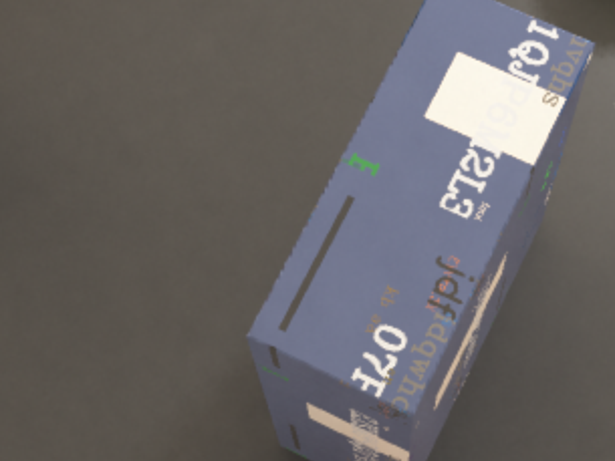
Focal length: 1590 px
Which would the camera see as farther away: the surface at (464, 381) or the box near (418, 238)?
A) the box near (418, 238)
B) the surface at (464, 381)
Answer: B)
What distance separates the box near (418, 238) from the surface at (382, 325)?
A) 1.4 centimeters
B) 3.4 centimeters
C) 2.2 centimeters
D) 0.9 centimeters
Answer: B)
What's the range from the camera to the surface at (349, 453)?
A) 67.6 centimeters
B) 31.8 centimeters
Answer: A)
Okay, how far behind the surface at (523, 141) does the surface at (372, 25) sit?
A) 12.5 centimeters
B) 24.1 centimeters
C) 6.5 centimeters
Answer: B)
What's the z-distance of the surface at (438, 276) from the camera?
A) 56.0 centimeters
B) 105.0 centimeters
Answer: A)
